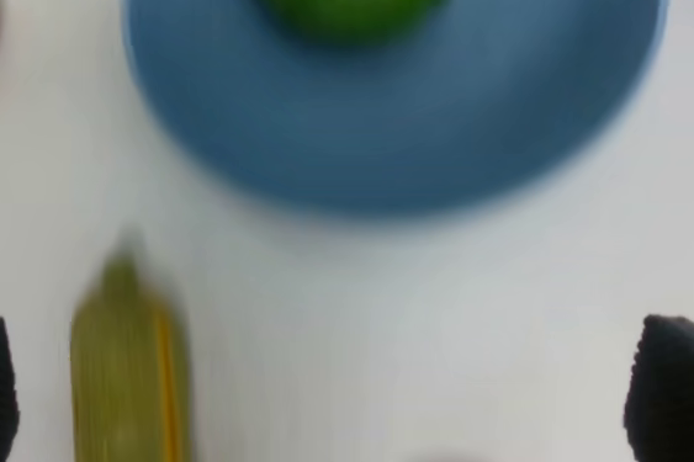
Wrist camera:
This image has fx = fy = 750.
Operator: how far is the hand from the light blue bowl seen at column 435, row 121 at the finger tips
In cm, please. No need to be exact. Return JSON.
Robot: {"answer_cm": 23}
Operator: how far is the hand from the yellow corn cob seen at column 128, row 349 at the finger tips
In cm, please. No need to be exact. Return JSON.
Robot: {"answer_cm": 19}
